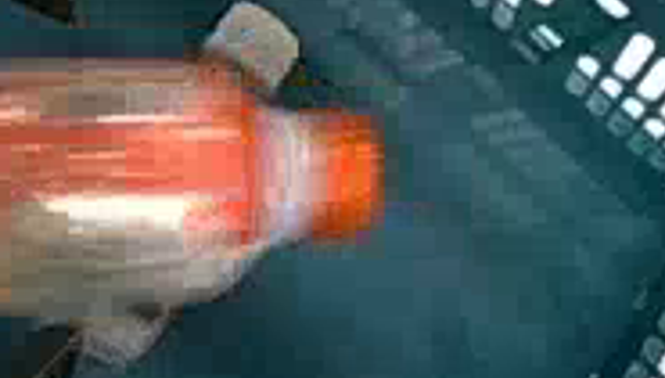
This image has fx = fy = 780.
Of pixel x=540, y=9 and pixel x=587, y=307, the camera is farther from pixel x=587, y=307.
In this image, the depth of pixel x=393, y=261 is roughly 34.3 cm.
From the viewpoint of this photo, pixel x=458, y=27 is 34.6 cm away.
